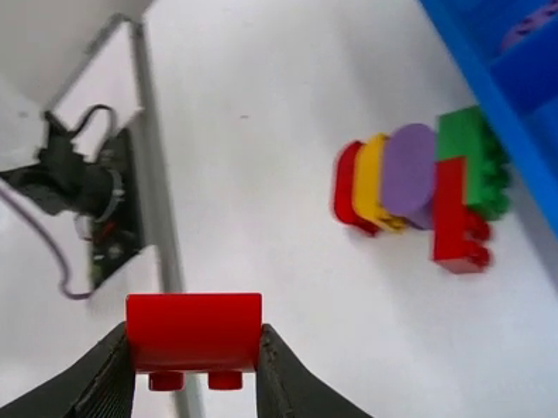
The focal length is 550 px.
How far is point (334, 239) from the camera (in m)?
0.42
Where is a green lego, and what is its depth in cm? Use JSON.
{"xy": [465, 134], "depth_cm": 32.8}
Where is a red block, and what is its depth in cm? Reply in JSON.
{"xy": [462, 231], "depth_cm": 31.5}
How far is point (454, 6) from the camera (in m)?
0.35
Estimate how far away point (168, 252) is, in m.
0.58
